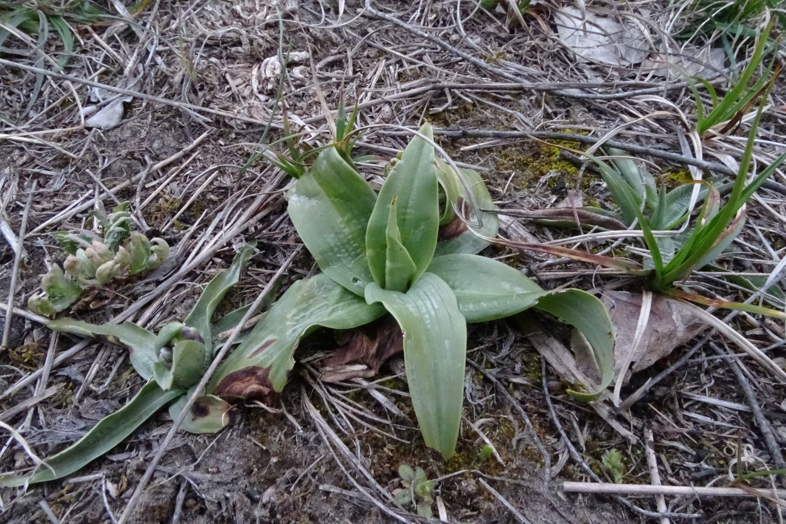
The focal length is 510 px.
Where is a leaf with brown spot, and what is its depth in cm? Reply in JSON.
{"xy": [287, 335], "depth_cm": 23.9}
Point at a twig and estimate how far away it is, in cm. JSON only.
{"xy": [586, 141], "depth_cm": 32.7}
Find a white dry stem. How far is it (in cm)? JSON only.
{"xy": [634, 343], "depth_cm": 23.3}
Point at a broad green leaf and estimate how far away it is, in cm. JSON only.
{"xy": [523, 294], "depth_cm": 23.0}
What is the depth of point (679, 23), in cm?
39.8
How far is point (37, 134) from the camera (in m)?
0.329
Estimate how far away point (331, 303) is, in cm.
24.7
